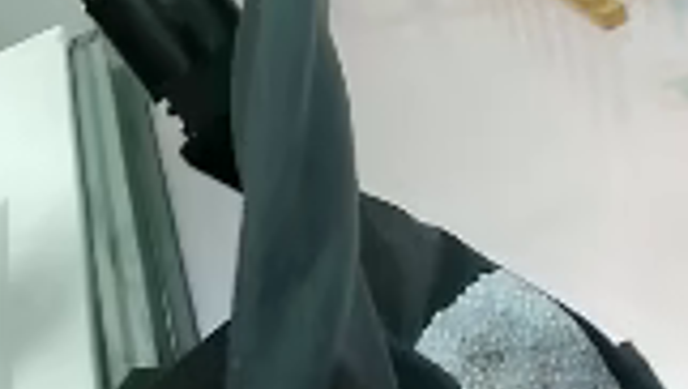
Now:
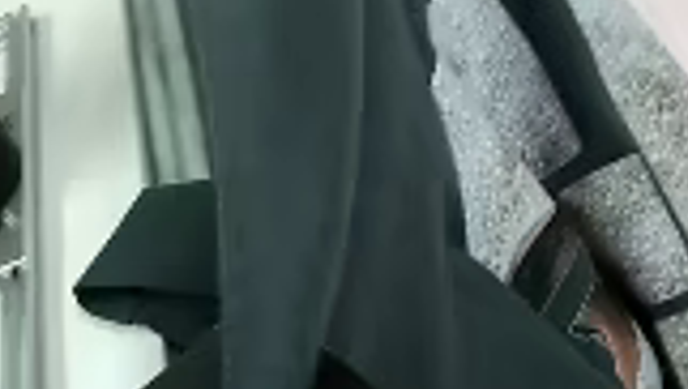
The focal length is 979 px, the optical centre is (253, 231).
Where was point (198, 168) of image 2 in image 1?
[147, 355]
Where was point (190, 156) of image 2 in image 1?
[139, 342]
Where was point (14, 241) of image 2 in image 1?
out of view
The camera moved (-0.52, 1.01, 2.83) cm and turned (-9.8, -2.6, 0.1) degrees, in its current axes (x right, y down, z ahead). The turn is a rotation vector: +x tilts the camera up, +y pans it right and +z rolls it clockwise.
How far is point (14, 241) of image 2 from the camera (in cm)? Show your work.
Same point in image 1: out of view, so can't triangulate
Depth by eye ≈ 66.0 cm
